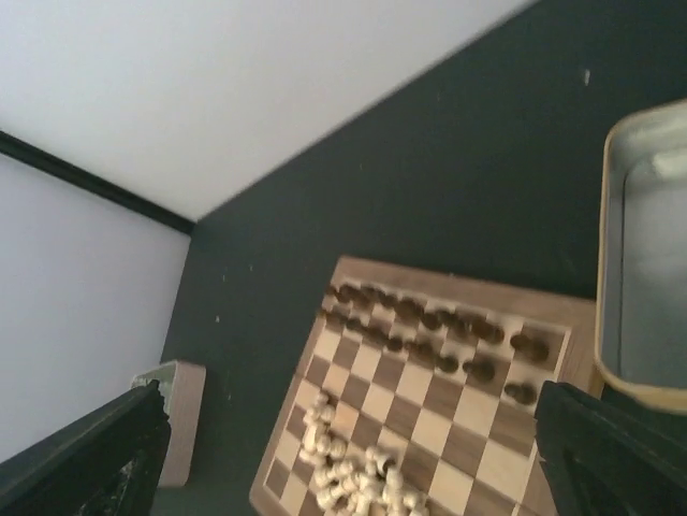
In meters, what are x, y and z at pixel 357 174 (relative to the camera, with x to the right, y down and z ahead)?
(0.026, -0.116, 0.576)

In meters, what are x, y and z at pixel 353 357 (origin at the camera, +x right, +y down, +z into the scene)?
(0.015, 0.098, 0.421)

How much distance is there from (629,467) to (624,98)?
0.382 m

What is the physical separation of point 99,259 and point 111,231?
69 mm

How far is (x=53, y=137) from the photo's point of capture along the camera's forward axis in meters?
0.777

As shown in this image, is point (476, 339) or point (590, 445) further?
point (476, 339)

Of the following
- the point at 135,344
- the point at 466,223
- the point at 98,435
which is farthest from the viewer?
the point at 135,344

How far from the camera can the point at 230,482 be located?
0.526 metres

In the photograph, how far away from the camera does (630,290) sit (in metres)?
0.276

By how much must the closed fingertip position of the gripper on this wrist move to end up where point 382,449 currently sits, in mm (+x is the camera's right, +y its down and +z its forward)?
(34, 129, 262)

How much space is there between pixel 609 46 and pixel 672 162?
6.13 inches

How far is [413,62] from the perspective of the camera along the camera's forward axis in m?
0.589

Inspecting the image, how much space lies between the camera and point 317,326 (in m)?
0.477

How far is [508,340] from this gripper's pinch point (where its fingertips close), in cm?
25.5

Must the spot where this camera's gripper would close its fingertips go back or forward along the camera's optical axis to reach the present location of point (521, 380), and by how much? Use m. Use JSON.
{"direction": "forward", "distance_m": 0.203}

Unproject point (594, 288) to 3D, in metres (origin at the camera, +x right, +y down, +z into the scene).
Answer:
(0.189, 0.022, 0.308)

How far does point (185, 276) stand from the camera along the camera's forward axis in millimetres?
879

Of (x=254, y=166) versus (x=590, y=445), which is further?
(x=254, y=166)

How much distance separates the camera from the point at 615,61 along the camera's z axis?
0.366m

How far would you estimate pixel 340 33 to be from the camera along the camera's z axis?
557 mm

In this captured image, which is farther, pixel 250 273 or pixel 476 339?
pixel 250 273

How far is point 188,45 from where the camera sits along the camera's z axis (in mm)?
588

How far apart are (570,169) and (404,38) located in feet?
1.031

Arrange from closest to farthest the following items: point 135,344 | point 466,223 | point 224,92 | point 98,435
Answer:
1. point 98,435
2. point 466,223
3. point 224,92
4. point 135,344

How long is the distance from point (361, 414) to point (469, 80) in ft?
1.279

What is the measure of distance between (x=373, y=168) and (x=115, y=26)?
40.3 centimetres

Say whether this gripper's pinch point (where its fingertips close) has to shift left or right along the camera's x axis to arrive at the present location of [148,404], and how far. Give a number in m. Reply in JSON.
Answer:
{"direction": "left", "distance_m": 0.042}
